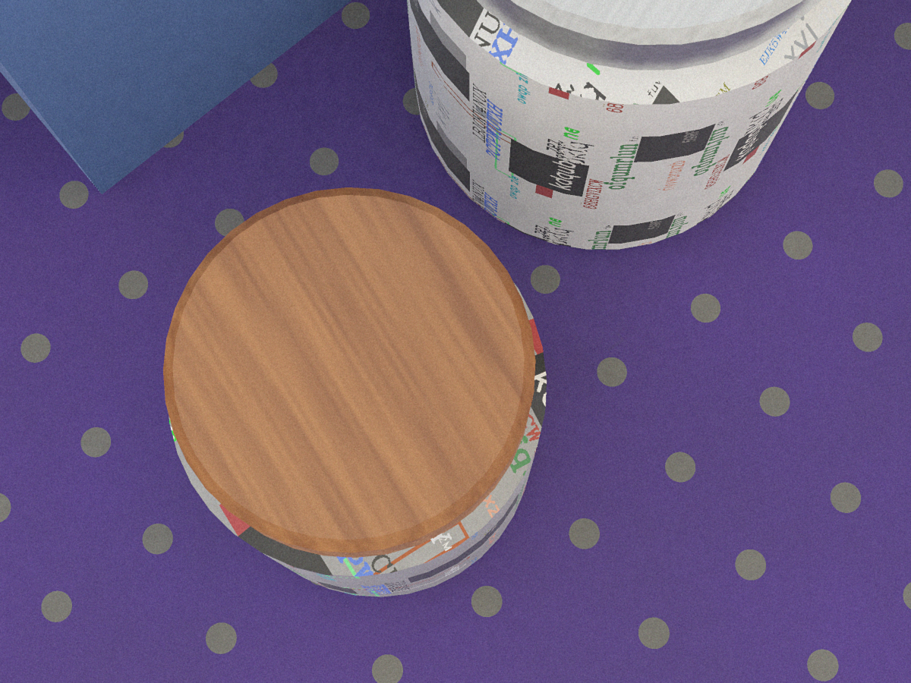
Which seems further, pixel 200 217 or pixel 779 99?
pixel 200 217

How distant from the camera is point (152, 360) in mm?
366

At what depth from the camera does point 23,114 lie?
37.9 centimetres

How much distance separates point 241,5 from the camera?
1.133ft

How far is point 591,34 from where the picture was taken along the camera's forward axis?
256 mm

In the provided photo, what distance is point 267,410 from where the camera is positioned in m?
0.26

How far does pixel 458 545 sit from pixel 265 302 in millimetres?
55

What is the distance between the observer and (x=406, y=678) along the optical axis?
0.35 meters

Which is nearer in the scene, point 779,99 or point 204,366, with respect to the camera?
point 204,366

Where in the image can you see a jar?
(357,389)

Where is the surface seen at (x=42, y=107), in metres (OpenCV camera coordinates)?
(-0.085, -0.048, 0.319)

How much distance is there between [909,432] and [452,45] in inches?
5.87

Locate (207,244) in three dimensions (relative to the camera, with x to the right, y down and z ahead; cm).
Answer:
(-5.9, -2.3, 37.2)

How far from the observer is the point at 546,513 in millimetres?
358

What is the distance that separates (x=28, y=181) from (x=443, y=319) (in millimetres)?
153

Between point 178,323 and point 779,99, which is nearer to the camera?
point 178,323

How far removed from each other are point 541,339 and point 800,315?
0.06 m

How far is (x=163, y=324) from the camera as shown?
1.207 ft
